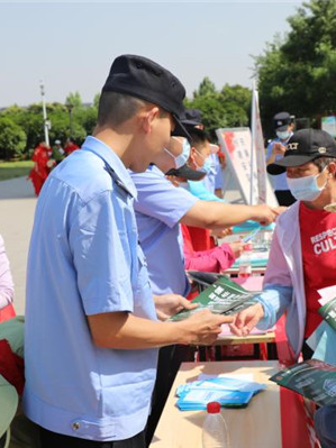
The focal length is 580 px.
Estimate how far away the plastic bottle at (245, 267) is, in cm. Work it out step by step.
Edge pixels: (248, 242), (244, 277)
True size: about 28.8 cm
Apparent size = sqrt((248 - 244)^2 + (277 - 242)^2) = 35 px
Distance from the camera = focal length * true size / apparent size = 580 * 28.8 / 35 = 477.3 cm
